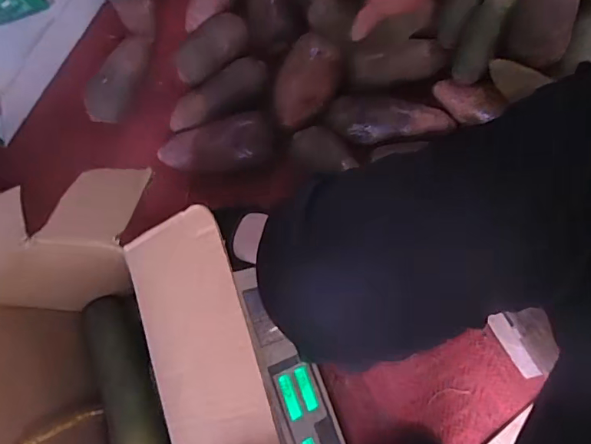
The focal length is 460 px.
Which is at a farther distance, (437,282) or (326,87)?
(326,87)

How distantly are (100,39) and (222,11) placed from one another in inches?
8.36

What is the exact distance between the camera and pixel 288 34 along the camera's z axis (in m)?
0.683

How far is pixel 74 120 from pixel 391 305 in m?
0.652

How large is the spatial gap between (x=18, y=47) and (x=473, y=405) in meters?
0.856

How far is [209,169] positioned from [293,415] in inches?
14.25

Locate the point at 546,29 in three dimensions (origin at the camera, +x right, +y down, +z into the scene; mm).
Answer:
(341, -262, 620)

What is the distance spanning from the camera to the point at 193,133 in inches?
26.91

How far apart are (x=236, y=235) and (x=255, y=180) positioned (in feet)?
0.317

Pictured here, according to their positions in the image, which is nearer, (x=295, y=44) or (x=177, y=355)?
(x=177, y=355)

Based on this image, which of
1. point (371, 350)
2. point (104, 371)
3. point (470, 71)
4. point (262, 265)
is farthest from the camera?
point (470, 71)

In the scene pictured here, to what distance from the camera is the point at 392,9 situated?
0.472 meters

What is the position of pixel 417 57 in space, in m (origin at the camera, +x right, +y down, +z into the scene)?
(0.189, -0.254, 0.703)

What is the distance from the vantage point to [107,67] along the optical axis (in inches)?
27.49

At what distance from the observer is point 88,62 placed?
0.749 m

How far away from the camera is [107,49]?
767mm

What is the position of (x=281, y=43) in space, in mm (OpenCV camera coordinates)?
(-21, -267, 681)

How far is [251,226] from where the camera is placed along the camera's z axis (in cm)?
62.6

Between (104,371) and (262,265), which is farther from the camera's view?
(104,371)

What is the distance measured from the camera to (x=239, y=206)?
66.9cm

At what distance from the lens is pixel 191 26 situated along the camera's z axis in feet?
2.430

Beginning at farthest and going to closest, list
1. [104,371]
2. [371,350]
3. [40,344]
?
[104,371] → [40,344] → [371,350]

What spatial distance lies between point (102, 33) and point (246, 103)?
0.310 m
